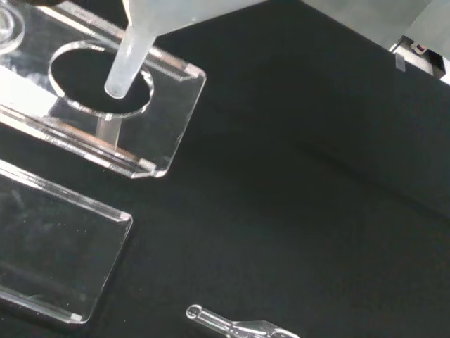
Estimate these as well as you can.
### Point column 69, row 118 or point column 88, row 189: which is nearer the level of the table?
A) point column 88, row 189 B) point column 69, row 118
A

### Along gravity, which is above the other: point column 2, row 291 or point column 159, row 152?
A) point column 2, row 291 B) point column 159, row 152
B

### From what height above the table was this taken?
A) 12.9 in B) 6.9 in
A

